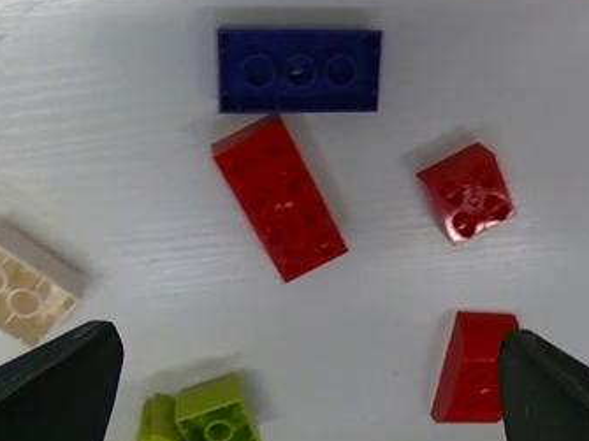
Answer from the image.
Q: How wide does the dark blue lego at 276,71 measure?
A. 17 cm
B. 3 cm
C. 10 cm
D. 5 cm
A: B
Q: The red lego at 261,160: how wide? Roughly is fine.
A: 3 cm.
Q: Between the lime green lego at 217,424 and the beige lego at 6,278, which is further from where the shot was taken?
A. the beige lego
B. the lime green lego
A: B
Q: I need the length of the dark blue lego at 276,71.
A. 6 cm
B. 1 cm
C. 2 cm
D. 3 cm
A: A
